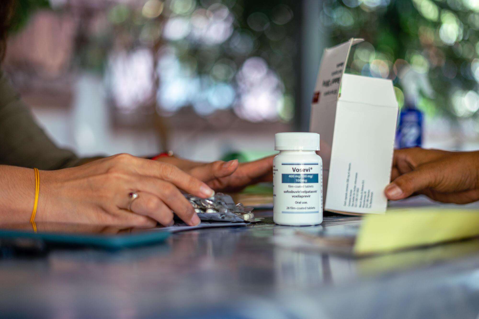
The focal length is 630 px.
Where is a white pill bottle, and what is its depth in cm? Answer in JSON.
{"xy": [297, 179], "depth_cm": 56.5}
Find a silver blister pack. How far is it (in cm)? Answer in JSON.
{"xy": [220, 209], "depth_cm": 60.1}
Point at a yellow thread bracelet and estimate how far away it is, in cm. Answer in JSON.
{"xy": [36, 198], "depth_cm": 56.6}
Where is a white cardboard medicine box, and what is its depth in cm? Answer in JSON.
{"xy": [354, 133], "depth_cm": 63.8}
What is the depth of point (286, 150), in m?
0.577
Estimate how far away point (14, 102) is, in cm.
89.8
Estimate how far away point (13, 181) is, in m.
0.574
